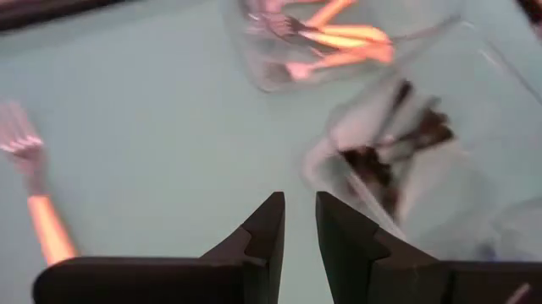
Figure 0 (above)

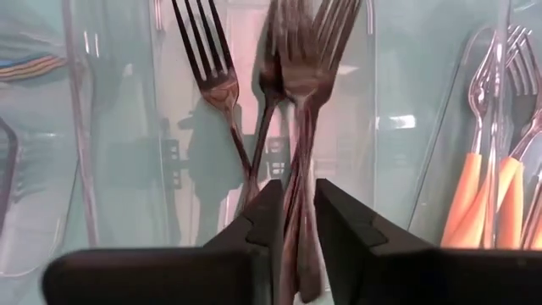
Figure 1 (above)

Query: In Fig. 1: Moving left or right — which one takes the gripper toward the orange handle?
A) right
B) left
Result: A
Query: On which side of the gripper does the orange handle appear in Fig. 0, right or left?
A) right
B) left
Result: B
